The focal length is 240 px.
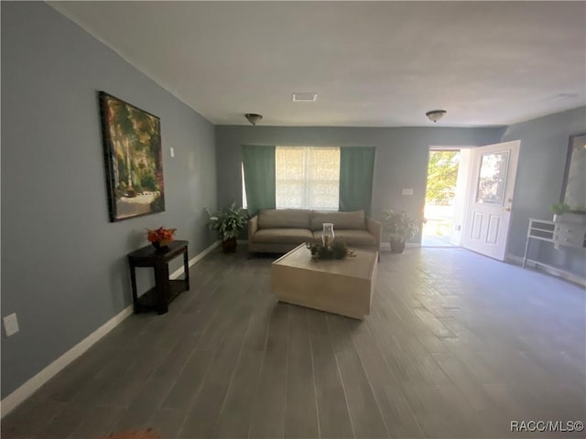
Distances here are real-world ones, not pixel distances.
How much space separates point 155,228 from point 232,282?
3.73 feet

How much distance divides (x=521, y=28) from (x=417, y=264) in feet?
10.3

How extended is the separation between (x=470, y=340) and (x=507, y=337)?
0.36 m

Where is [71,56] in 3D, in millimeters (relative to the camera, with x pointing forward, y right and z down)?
(1685, -1539, -1138)

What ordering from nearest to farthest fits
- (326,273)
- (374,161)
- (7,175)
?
(7,175), (326,273), (374,161)

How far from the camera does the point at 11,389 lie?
1363mm

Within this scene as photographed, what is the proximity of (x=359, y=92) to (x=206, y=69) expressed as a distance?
1.72 metres

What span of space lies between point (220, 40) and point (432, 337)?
297cm

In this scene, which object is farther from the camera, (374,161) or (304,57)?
(374,161)

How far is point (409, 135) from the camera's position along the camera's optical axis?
15.5 feet

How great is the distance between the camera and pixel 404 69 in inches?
90.0

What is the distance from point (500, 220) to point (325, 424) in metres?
4.62

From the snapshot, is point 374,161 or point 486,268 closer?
point 486,268

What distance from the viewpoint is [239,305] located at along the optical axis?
258 centimetres

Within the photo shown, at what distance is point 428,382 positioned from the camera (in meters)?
1.60

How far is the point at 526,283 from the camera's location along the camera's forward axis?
326 cm

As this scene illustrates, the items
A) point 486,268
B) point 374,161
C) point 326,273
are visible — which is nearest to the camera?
point 326,273

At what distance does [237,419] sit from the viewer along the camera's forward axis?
1.34 meters

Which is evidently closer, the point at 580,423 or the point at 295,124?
the point at 580,423

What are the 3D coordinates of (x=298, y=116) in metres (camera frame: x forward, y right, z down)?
(4.02, 0.08, -1.71)

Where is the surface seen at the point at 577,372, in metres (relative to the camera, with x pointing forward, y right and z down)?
(1.69, 1.99, 1.07)

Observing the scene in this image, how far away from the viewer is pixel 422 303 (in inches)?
106

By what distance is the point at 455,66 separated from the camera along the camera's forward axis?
2191 mm
